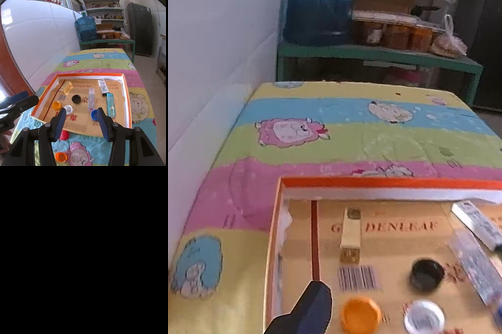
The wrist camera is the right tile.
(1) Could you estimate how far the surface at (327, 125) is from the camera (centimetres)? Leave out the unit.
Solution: 52
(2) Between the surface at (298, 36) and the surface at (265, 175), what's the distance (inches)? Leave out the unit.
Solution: 34
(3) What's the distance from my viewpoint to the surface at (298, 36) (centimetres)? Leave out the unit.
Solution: 110
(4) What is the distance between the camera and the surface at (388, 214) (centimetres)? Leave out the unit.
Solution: 33
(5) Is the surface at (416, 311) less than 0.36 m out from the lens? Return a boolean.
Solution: True
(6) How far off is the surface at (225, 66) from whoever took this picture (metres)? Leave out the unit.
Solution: 0.47
